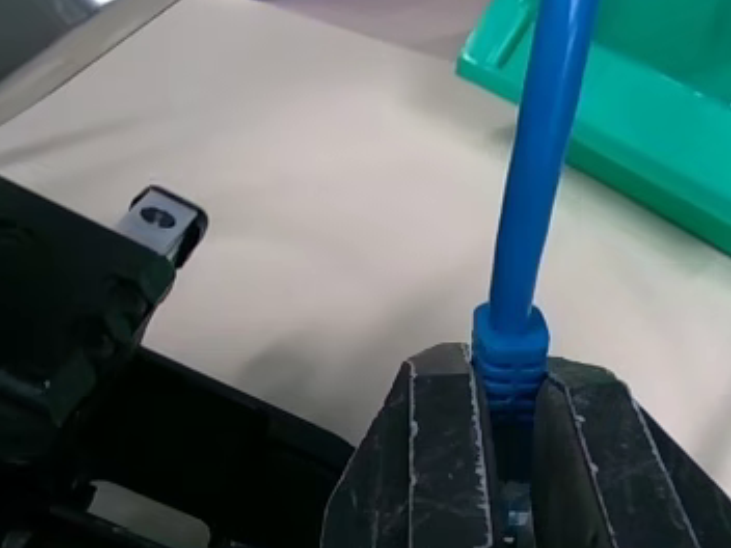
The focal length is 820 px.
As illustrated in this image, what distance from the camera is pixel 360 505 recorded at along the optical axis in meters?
0.076

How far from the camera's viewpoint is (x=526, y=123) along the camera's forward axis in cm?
8.6

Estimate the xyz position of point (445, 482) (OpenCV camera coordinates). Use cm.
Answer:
(0.7, 1.9, 7.3)

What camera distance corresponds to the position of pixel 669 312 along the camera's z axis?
20.7cm

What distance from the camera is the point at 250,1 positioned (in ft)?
1.194

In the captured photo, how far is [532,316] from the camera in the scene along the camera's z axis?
0.100 metres

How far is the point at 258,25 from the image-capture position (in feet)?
1.115

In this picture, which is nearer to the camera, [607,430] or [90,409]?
[607,430]

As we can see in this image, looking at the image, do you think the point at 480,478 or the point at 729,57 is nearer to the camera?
the point at 480,478

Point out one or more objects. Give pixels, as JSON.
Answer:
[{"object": "blue cable", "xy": [540, 113]}]

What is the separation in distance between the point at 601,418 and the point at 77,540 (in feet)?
0.216

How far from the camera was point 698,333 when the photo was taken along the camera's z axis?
201mm

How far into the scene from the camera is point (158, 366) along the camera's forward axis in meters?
0.129

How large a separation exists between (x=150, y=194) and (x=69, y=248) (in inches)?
1.20

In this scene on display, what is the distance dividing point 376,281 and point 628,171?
9.0cm

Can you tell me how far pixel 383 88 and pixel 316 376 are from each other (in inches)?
6.30

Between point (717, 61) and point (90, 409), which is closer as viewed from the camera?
point (90, 409)

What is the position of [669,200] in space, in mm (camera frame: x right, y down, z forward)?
(89, -22, 237)
